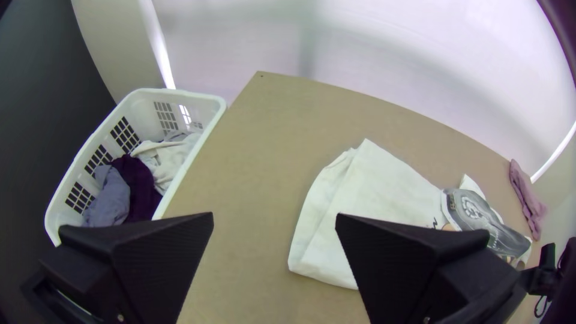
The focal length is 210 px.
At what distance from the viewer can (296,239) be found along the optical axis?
0.969ft

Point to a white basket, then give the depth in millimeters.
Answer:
(216, 103), 504 millimeters

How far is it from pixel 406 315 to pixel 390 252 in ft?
0.084

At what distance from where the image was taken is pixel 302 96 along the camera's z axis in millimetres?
486

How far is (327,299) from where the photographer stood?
0.806ft

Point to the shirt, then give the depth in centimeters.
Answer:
(383, 186), 33.4 centimeters

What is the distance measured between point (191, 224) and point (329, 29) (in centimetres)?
55.4

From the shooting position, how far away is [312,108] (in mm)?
462

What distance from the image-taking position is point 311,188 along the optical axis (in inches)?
13.42

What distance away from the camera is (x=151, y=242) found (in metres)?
0.055

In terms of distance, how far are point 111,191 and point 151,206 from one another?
0.131 meters

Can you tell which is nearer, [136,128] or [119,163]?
[119,163]

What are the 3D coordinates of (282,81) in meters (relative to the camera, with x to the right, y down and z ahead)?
(0.024, -0.227, 0.523)

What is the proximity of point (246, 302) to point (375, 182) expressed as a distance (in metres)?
0.293

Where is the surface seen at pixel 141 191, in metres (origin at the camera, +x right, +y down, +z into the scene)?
(-0.347, 0.068, 0.462)

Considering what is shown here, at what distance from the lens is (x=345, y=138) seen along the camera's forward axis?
40.9 centimetres

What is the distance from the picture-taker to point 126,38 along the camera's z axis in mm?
567

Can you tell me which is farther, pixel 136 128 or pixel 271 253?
pixel 136 128

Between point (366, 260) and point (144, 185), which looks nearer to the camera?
point (366, 260)
